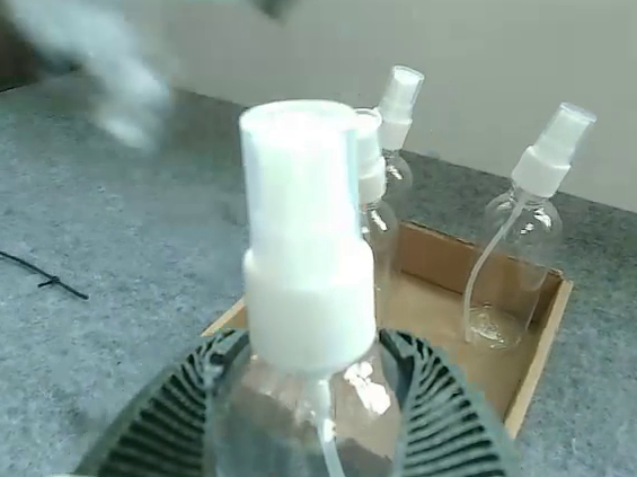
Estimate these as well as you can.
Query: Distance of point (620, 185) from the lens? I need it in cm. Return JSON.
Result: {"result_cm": 42.0}
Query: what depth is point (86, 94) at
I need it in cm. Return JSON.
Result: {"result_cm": 63.3}
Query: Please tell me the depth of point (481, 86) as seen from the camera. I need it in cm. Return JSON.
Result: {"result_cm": 44.2}
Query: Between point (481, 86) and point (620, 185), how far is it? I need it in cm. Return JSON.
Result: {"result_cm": 14.3}
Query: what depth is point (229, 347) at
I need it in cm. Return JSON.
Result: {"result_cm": 10.9}
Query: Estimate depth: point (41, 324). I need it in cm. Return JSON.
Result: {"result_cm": 32.4}
